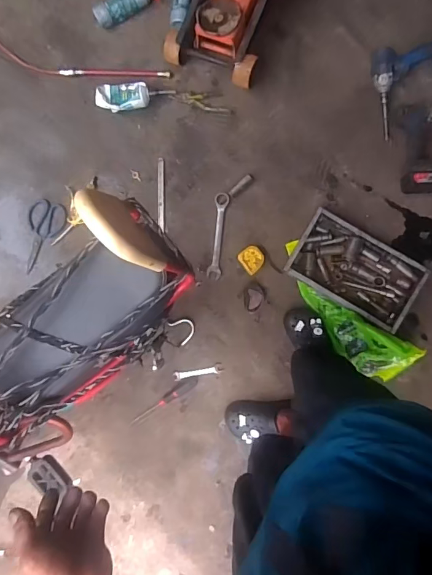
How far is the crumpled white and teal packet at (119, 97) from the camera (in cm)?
127.5
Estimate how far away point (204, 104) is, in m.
1.271
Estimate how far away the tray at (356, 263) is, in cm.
120.2
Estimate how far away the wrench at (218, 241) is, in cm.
127.4
